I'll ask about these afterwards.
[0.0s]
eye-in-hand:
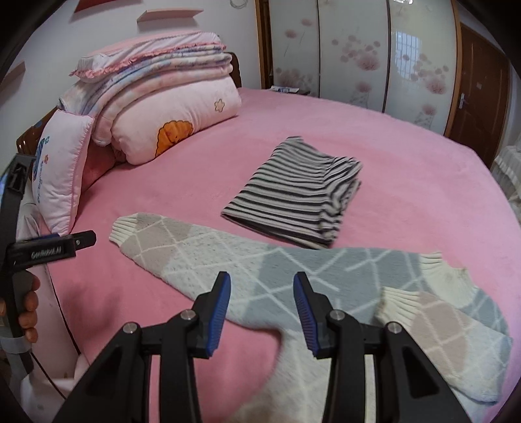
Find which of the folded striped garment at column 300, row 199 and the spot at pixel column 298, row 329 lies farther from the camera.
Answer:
The folded striped garment at column 300, row 199
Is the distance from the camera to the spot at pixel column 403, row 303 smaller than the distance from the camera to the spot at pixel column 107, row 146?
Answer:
Yes
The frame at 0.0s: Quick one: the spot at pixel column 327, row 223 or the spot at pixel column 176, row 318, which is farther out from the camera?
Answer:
The spot at pixel column 327, row 223
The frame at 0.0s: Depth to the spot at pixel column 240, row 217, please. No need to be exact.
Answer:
Roughly 0.37 m
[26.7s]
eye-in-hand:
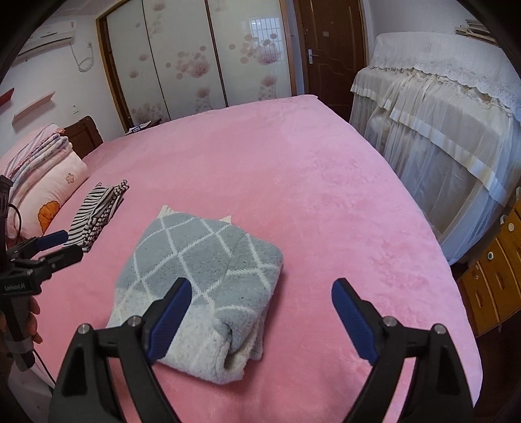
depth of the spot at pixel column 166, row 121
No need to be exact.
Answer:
Roughly 1.94 m
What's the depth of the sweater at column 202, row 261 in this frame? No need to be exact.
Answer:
Roughly 0.27 m
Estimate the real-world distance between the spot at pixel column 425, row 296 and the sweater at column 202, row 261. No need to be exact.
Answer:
Roughly 0.34 m
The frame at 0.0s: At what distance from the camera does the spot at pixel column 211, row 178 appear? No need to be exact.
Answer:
Roughly 0.49 m
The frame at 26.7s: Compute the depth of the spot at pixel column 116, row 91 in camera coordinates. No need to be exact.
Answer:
Roughly 1.53 m
